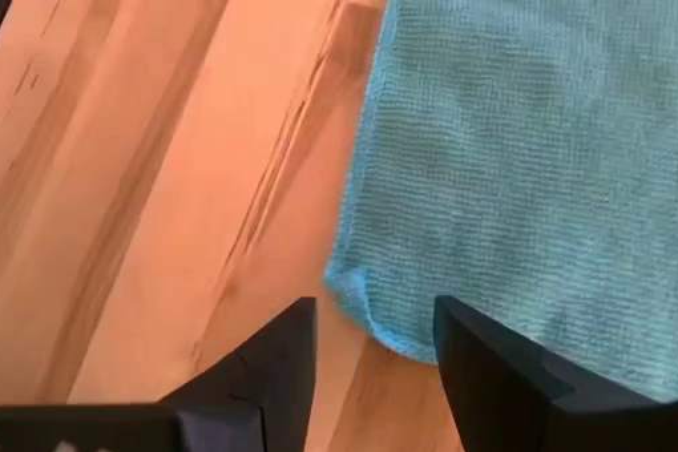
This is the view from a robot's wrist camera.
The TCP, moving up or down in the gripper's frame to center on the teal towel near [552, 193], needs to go 23 millimetres up.
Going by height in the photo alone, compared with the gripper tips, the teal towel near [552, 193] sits higher.
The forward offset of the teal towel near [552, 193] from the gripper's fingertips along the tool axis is 32 millimetres.
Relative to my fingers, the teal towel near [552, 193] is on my right.
